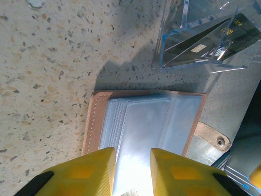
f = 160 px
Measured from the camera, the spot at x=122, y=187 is 14.3 cm away.
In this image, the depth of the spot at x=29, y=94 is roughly 8.1 cm.
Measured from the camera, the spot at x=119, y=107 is 11.1 cm away.
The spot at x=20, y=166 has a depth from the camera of 9.0 cm.
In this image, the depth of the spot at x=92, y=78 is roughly 10.2 cm.
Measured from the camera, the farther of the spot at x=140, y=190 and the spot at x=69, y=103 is the spot at x=140, y=190.
